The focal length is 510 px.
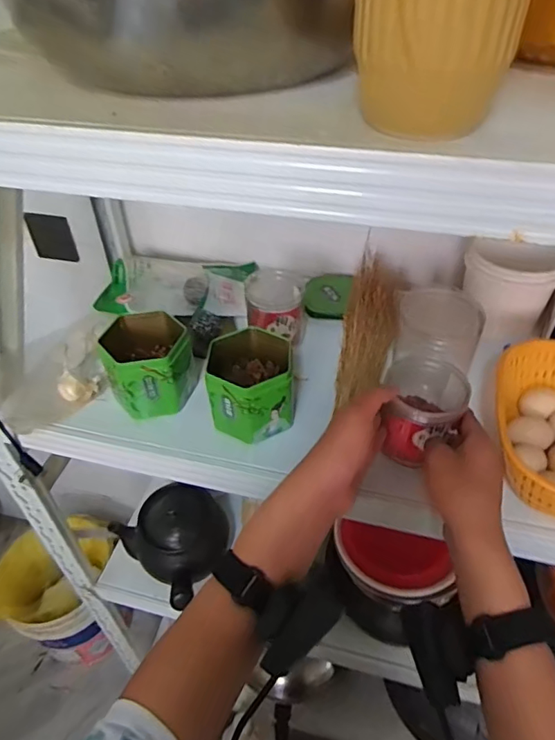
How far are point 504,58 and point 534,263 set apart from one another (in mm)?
414

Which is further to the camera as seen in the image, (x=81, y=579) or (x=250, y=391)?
(x=81, y=579)

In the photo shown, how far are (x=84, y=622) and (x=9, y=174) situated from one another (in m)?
1.175

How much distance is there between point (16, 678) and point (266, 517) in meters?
1.351

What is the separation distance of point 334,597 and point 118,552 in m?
0.408

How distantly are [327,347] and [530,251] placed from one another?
0.288m

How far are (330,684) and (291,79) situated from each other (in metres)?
1.242

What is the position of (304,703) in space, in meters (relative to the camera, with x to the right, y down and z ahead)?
(0.063, 0.772, 1.177)

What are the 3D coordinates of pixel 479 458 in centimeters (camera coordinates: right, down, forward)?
(17.4, 7.6, 43.8)

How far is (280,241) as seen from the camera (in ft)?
3.211

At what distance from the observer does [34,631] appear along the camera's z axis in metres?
1.193

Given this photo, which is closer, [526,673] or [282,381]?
[526,673]

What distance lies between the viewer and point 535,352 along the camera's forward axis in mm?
601

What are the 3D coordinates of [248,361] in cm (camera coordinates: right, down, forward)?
(-3.5, -1.0, 61.7)

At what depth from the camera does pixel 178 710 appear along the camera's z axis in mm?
367

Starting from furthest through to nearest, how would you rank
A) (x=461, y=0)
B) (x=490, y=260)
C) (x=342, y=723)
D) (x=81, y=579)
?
(x=342, y=723) → (x=81, y=579) → (x=490, y=260) → (x=461, y=0)

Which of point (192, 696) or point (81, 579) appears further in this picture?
point (81, 579)

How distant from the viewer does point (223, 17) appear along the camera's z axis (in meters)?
0.375

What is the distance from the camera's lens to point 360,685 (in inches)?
45.67

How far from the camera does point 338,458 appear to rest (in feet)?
1.351

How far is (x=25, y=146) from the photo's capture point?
35.7 centimetres

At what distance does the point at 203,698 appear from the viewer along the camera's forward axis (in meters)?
0.371

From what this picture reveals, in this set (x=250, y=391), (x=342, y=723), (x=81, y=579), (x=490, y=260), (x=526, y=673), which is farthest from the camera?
(x=342, y=723)
